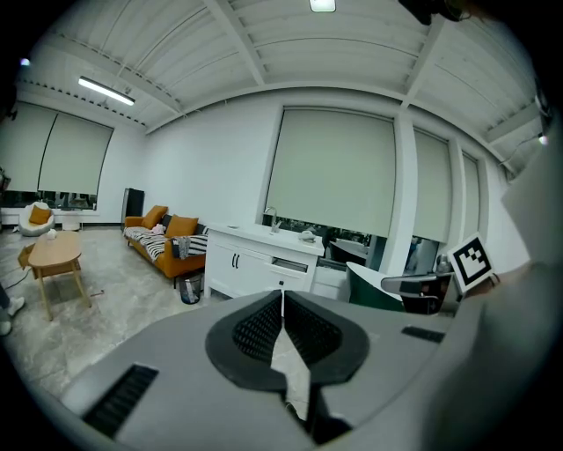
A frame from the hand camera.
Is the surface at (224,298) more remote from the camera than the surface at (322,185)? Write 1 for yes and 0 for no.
0
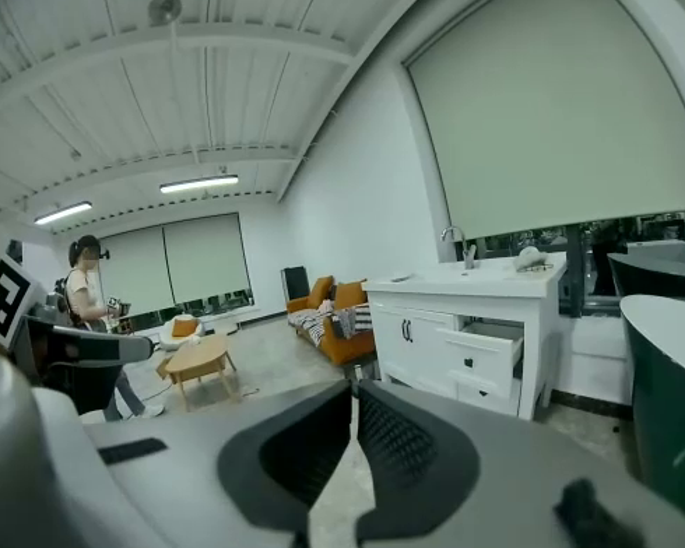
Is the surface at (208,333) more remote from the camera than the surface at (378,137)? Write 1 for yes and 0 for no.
1
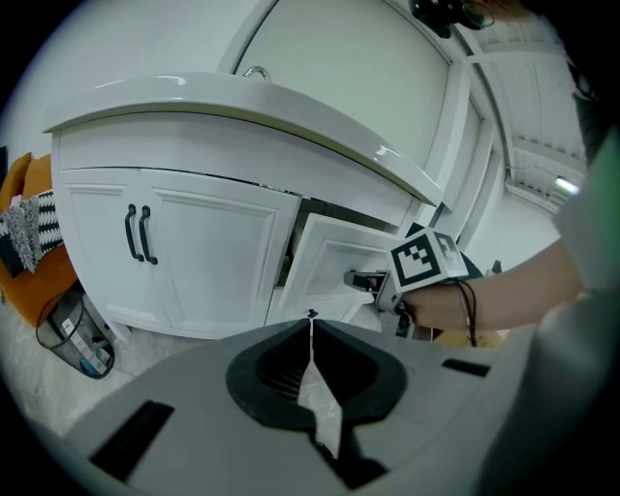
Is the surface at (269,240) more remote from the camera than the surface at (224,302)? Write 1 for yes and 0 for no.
0
